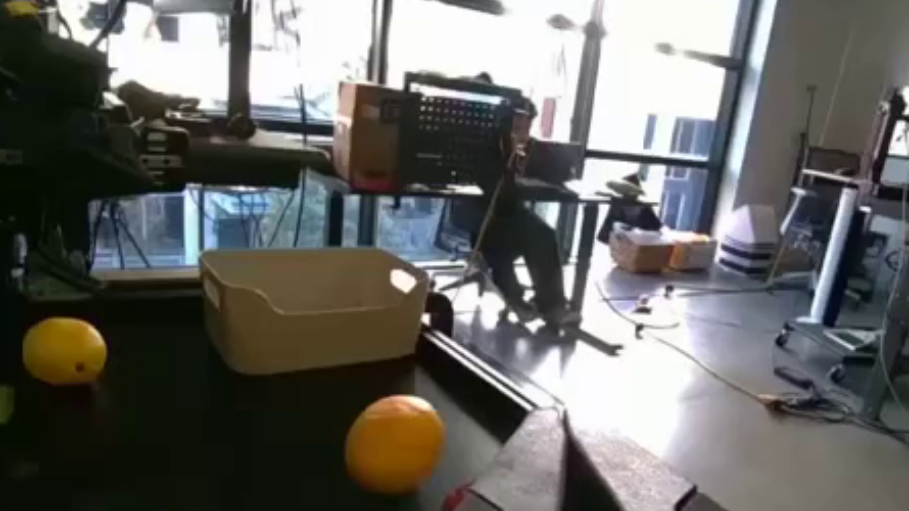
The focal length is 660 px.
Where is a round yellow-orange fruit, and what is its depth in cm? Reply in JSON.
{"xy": [399, 434], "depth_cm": 40.1}
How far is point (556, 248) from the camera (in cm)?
330.5
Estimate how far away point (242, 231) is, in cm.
306.7
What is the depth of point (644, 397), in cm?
274.6
